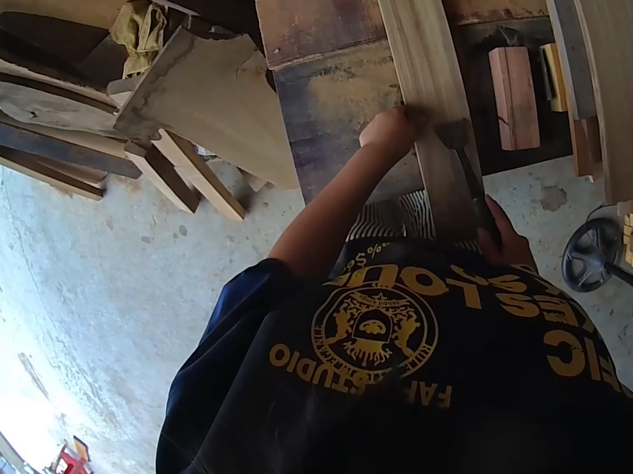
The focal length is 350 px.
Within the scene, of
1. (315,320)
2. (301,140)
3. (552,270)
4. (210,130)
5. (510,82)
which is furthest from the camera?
(552,270)

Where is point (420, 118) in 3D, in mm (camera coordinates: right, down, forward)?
(163, -191, 510)

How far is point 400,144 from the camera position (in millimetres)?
469

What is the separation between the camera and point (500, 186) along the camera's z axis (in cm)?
127.0

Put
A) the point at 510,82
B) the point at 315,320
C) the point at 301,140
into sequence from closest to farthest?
1. the point at 315,320
2. the point at 510,82
3. the point at 301,140

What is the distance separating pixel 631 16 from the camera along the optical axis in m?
0.303

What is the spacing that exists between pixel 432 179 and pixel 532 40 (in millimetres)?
333

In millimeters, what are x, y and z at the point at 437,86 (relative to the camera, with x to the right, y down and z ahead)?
(186, -241, 487)

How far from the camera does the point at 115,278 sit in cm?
166.0

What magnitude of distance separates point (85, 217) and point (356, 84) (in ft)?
5.575

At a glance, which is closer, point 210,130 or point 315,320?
point 315,320

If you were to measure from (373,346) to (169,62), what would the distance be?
700 millimetres

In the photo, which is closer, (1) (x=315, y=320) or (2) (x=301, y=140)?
(1) (x=315, y=320)

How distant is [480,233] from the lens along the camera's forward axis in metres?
0.466

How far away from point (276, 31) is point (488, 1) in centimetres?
37.4

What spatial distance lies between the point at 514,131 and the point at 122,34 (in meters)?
1.047

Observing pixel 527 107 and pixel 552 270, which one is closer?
pixel 527 107

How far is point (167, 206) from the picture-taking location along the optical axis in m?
1.484

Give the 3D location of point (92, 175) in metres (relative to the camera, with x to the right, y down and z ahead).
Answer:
(-1.134, -0.258, 1.422)

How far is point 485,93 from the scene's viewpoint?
0.510m

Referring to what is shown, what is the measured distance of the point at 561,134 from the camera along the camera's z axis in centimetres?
49.3

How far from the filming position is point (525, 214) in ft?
4.242

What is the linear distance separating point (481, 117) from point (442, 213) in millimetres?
186
